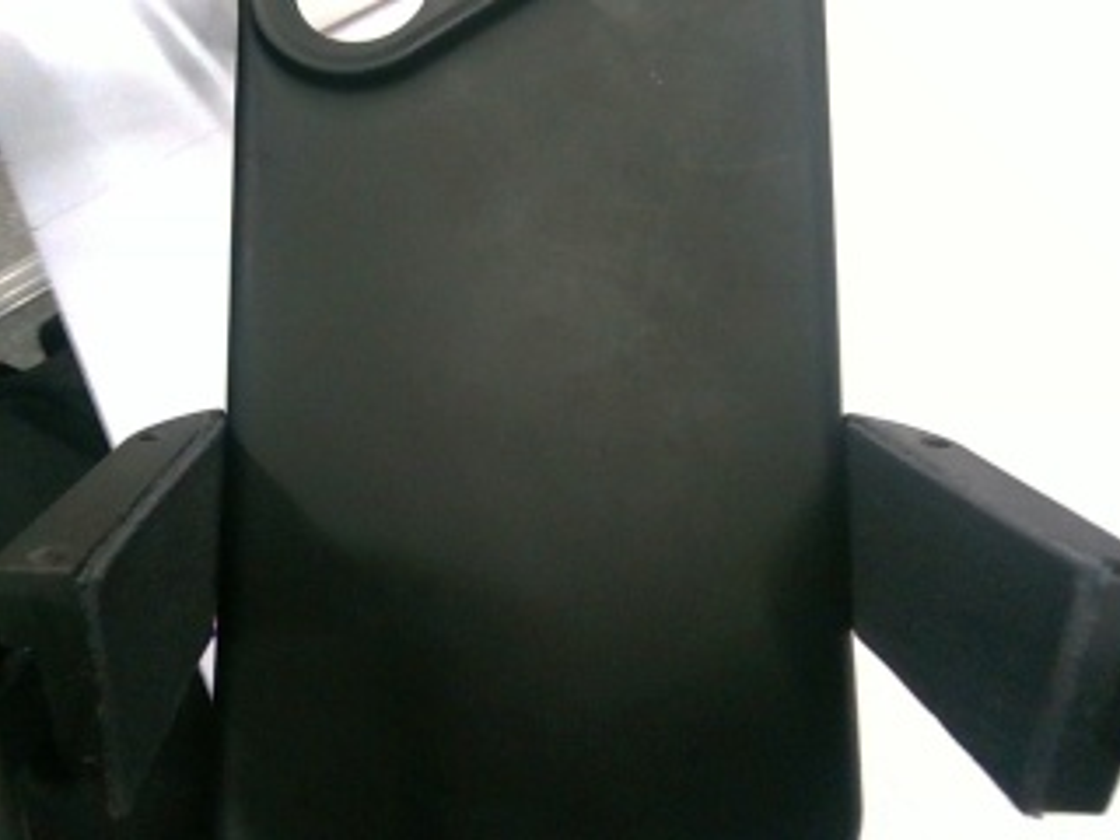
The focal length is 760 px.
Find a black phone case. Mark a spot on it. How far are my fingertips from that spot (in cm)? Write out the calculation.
Where the fingertips would meet: at (517, 463), depth ≈ 11.2 cm
Black phone case: at (537, 579), depth ≈ 7.9 cm
Forward = object depth − fingertip depth = 7.9 − 11.2 = -3.3 cm
Right of the fingertips ≈ 0.0 cm
Down from the fingertips ≈ 1.0 cm
Straight-line distance = √(forward² + right² + down²) = √((-3.3)² + 0.0² + 1.0²) = 3.4 cm
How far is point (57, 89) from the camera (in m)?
0.35
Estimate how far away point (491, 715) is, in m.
0.08
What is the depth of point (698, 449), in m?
0.08
